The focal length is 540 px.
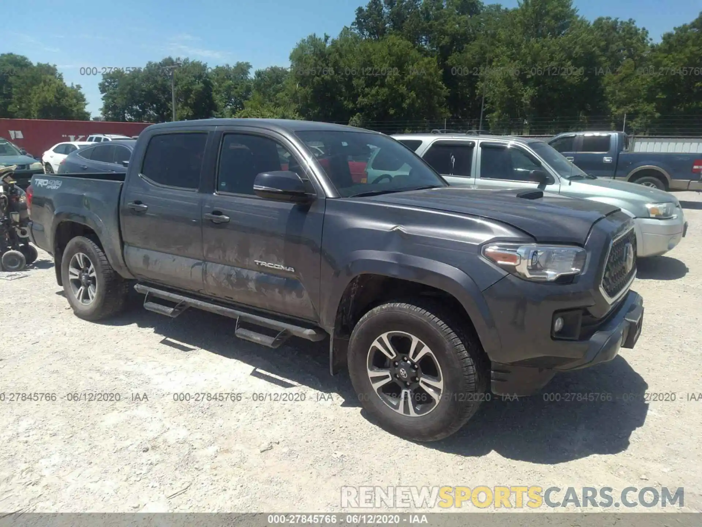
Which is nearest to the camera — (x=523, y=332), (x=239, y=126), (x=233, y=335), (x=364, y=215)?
(x=523, y=332)

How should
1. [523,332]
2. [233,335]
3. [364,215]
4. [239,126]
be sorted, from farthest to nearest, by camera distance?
[233,335]
[239,126]
[364,215]
[523,332]

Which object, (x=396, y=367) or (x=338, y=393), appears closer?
(x=396, y=367)

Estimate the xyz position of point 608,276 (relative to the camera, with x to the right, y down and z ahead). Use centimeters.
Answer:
(153, 8, 319)

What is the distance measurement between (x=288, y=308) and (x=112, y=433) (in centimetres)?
142

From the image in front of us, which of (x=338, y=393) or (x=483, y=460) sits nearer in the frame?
(x=483, y=460)

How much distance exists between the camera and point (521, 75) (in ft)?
136

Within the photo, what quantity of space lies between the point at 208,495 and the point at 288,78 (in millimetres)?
43054

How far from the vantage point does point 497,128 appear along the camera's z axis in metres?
34.0

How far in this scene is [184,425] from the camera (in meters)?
3.62

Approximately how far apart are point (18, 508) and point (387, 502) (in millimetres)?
1936

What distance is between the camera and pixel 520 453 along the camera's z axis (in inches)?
130

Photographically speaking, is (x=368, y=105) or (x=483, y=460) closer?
(x=483, y=460)

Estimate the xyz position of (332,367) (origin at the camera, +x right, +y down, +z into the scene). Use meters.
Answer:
(-0.13, 0.73, 3.74)

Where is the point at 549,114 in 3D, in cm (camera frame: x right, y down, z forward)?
(1538, -1150, 4156)

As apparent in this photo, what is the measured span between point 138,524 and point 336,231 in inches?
78.8

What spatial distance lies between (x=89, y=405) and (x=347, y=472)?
204cm

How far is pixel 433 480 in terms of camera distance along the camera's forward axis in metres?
3.06

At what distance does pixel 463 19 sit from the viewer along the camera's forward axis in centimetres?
5569

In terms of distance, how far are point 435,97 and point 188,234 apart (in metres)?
41.9

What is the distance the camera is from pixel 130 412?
149 inches

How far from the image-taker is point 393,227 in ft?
11.0

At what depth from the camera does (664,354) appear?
475cm
